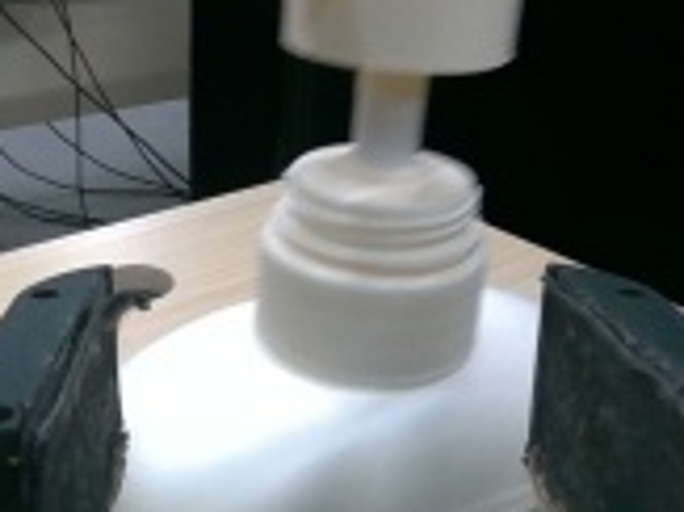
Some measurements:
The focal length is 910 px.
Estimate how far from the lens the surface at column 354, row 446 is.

about 12.9 centimeters

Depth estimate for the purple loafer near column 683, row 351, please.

purple loafer not found

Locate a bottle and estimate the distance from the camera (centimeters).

column 358, row 459, 12.9 centimeters

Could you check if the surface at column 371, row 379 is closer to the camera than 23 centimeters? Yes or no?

yes

